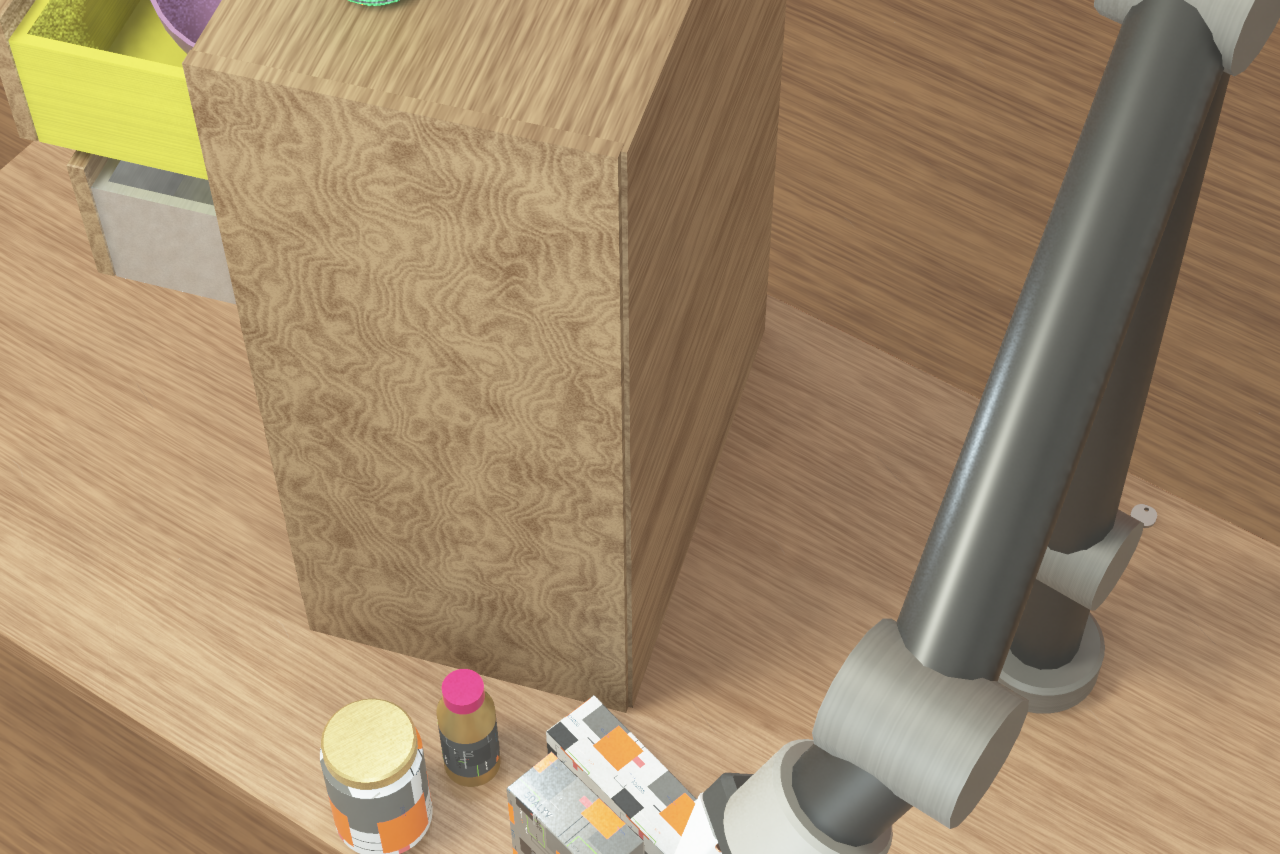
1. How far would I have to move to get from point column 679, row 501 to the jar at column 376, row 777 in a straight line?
1.0ft
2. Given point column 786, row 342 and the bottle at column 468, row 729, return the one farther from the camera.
point column 786, row 342
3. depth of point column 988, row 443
3.6ft
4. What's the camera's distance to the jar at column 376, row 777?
5.0ft
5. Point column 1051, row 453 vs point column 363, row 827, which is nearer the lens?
point column 1051, row 453
